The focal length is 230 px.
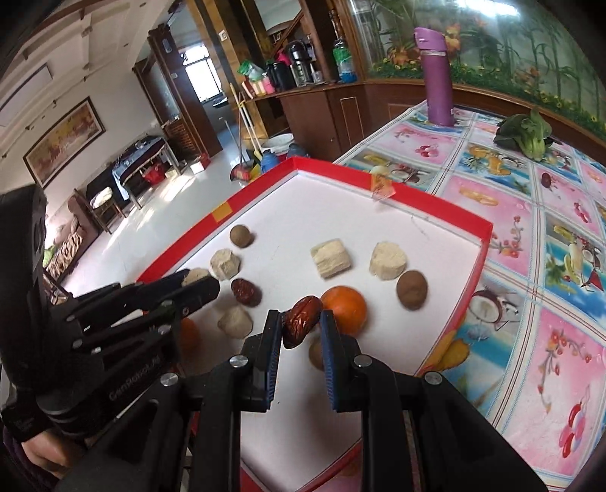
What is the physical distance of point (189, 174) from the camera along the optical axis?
2975 mm

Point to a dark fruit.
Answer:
(545, 178)

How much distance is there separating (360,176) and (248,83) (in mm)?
1874

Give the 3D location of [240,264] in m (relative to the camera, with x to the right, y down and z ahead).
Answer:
(-0.059, 0.008, 0.225)

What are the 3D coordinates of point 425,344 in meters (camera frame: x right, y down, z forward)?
(0.084, 0.059, 0.131)

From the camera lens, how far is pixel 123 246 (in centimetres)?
218.9

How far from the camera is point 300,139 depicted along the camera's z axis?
1600mm

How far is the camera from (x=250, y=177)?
2.077 meters

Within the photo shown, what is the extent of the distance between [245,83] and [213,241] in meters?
1.873

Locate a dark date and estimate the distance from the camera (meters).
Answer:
[246,292], 0.181 meters

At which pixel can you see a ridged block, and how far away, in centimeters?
(331, 259), 17.2 centimeters

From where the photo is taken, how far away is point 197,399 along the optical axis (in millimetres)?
63

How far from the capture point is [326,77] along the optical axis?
3.910 ft

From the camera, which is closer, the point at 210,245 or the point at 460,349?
the point at 460,349

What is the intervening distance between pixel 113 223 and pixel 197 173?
69.01 inches

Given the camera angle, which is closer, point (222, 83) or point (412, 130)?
point (412, 130)

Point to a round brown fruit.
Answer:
(241, 236)

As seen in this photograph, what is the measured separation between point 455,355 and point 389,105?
142.6cm

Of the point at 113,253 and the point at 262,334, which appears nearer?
the point at 262,334

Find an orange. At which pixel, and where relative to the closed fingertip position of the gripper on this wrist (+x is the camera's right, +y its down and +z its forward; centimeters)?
(347,310), offset (2.6, -0.5, 0.2)

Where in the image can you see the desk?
(530,211)

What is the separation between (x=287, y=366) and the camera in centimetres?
14.6

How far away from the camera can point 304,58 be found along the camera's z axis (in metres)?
1.255
